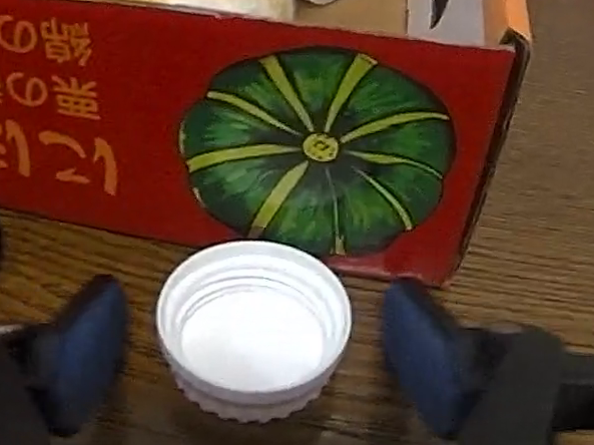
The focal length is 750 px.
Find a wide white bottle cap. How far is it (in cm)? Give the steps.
Pixel: (253, 330)
Edge pixels: (253, 242), (253, 421)
Apparent size = 421 - 242 = 179 px
Real size: about 3.4 cm
Distance from the camera = focal length * real size / apparent size = 750 * 3.4 / 179 = 14.2 cm
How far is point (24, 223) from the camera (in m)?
0.195
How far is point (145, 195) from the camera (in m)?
0.180
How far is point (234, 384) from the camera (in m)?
0.125
